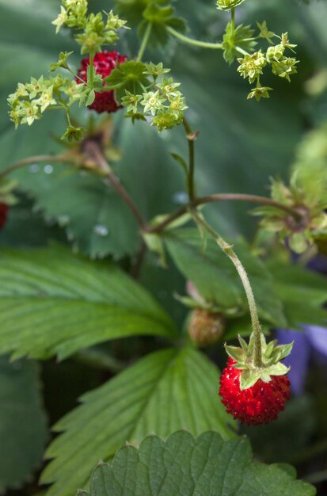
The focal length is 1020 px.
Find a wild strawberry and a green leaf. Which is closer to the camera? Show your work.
Wild strawberry: at (255, 382), depth ≈ 17.4 cm
Green leaf: at (224, 273), depth ≈ 22.4 cm
Depths: 17.4 < 22.4
Answer: wild strawberry
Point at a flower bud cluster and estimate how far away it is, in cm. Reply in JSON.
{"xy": [42, 97], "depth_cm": 17.1}
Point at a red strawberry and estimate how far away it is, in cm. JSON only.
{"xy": [253, 396], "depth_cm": 17.6}
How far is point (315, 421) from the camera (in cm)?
28.2
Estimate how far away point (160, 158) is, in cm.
29.0
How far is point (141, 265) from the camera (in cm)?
26.4
